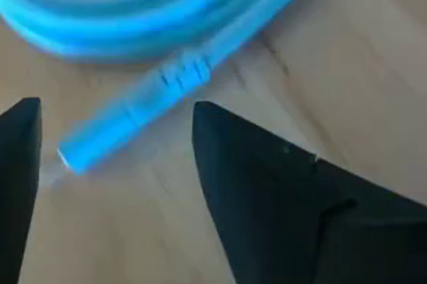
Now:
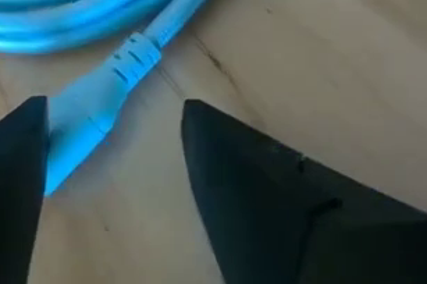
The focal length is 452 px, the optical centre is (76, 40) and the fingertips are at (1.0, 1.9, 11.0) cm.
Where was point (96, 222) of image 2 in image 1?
[126, 199]
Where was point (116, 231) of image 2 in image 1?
[144, 210]
